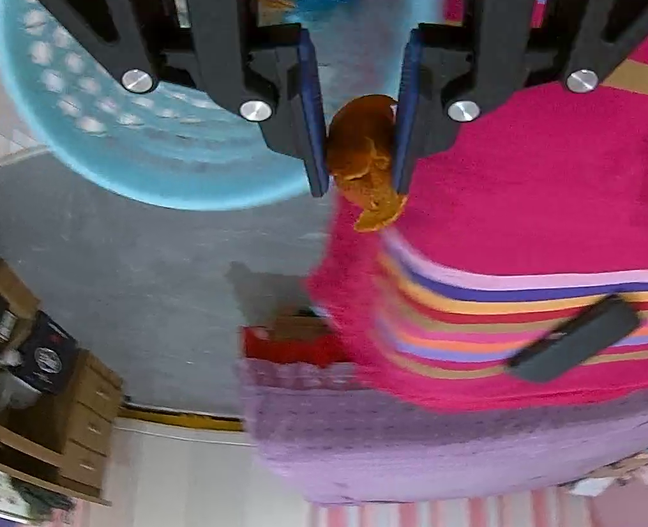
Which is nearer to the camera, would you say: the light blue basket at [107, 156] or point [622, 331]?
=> the light blue basket at [107, 156]
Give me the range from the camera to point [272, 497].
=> about 203.1cm
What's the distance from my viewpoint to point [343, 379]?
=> about 103.5cm
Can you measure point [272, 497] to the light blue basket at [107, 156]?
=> about 231.5cm
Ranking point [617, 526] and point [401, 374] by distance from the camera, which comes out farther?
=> point [617, 526]
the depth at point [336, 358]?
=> about 109.0cm
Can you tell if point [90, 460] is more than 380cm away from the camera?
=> no
